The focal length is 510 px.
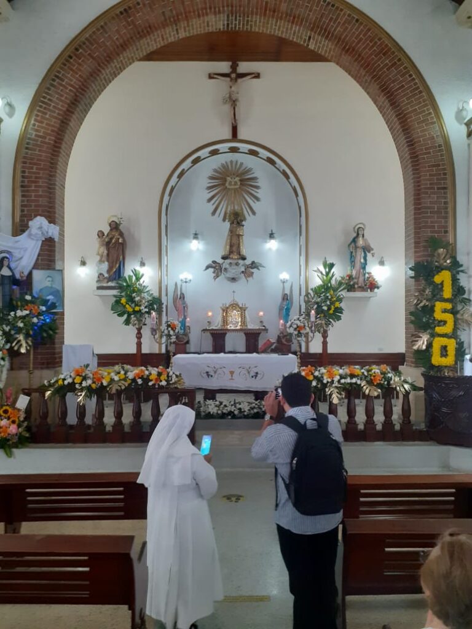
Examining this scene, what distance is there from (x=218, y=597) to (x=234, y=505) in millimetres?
2347

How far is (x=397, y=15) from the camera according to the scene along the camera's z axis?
8195 mm

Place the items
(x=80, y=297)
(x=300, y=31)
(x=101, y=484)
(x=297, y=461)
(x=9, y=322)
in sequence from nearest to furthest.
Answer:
(x=297, y=461), (x=101, y=484), (x=9, y=322), (x=300, y=31), (x=80, y=297)

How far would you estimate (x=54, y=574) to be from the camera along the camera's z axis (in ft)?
10.2

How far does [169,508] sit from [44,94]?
7.20 meters

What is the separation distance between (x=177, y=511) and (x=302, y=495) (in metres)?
0.94

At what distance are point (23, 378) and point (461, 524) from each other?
6.54m

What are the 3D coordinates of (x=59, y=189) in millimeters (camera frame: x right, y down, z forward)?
(-2941, -2089, 8492)

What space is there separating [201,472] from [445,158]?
7.12 m

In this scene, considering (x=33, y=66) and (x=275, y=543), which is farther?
(x=33, y=66)

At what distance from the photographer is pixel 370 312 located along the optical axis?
1275cm

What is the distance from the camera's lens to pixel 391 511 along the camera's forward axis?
453 centimetres

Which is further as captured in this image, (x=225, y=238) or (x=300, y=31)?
(x=225, y=238)

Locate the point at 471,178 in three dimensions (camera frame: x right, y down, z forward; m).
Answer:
(3.76, -2.17, 8.10)

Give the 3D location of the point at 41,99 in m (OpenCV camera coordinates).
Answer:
(-3.08, -3.41, 8.05)

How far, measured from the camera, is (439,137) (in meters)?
8.23

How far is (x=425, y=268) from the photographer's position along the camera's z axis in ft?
26.2

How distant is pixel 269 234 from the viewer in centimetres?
1353

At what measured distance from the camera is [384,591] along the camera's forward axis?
3.44 m

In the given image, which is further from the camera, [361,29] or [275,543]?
[361,29]

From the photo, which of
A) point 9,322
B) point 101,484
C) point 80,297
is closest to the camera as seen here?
point 101,484

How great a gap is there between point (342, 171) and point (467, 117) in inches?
192

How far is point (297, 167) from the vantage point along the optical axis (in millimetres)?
12914
